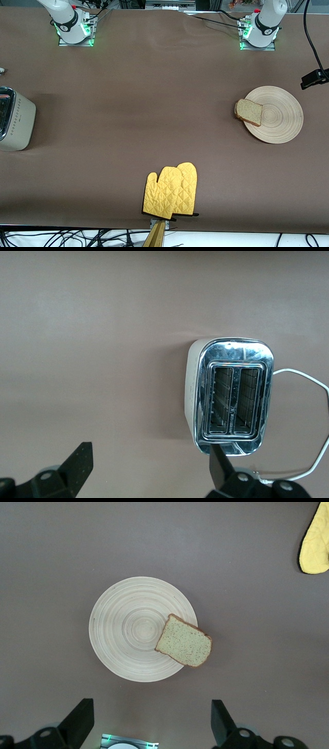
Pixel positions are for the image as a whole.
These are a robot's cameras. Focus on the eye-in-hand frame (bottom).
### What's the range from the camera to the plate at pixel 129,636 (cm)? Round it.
58 centimetres

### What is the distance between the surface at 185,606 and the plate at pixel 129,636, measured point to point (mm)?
185 millimetres

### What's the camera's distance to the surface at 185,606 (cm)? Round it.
53 centimetres

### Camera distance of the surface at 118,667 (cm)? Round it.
58 centimetres

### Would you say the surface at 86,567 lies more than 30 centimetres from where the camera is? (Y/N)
Y

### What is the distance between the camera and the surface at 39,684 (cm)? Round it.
63 centimetres

